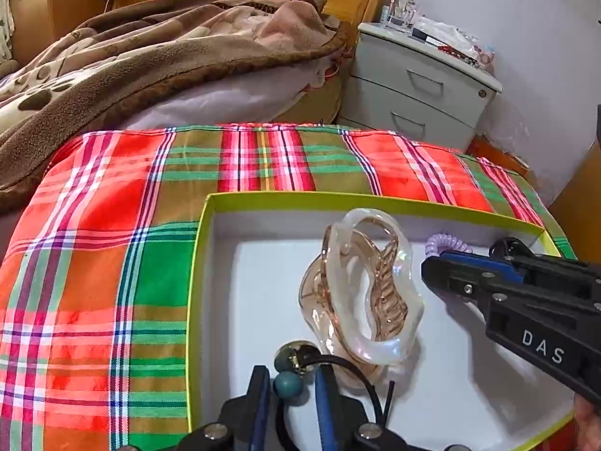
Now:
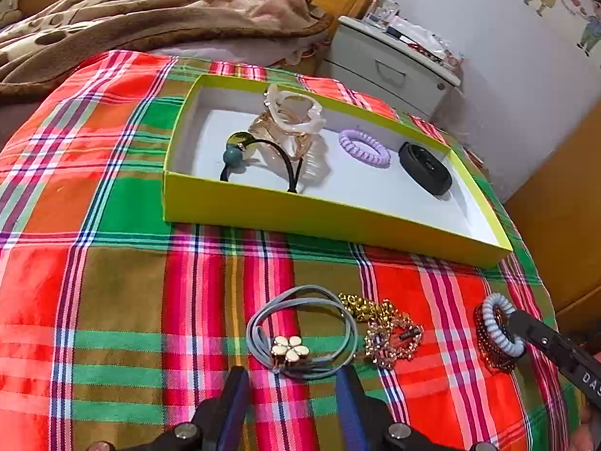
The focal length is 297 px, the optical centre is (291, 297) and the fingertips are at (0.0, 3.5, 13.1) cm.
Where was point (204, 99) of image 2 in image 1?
[224, 226]
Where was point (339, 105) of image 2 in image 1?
[418, 202]
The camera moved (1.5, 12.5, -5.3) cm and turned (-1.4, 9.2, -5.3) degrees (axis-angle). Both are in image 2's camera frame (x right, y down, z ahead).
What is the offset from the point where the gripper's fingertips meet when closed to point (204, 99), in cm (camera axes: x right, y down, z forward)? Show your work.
Same point in image 1: (224, 226)
Lens distortion: too large to triangulate
Depth by eye ~ 20.7 cm
Right of the camera ~ -7.5 cm
Down from the camera ~ -17.1 cm
Offset = (right, down, depth) - fingertips = (-7.5, -17.1, 20.7) - (0.0, 3.5, 13.1) = (-7.5, -20.6, 7.6) cm
Would closing now pinch that exact spot? no
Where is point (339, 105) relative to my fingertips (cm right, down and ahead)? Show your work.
Same point in image 1: (418, 202)
Lens distortion: too large to triangulate
Depth by eye ~ 23.4 cm
Right of the camera ~ 4.5 cm
Down from the camera ~ -18.0 cm
Offset = (right, down, depth) - fingertips = (4.5, -18.0, 23.4) - (0.0, 3.5, 13.1) = (4.5, -21.5, 10.3) cm
Would closing now pinch that exact spot? no
